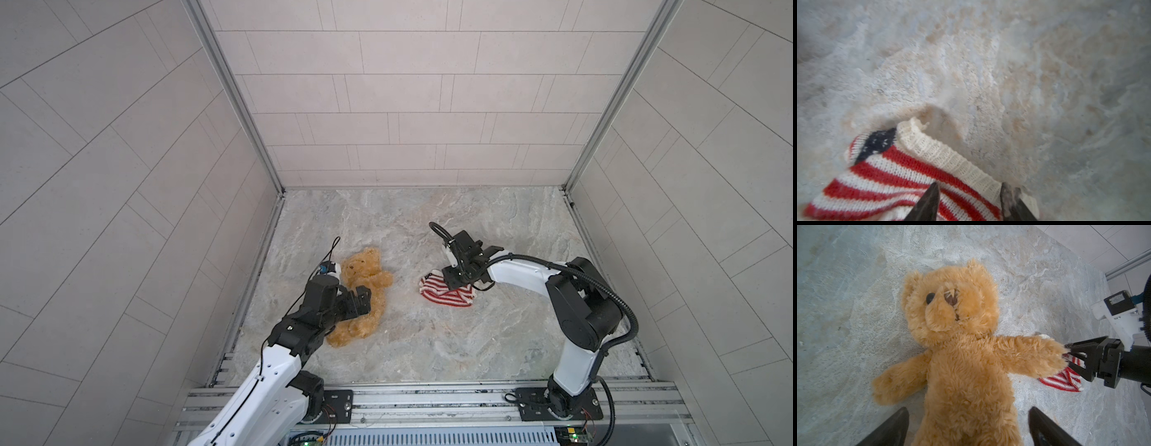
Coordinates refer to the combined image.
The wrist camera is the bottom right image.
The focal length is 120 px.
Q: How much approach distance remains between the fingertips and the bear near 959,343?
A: 6.0 centimeters
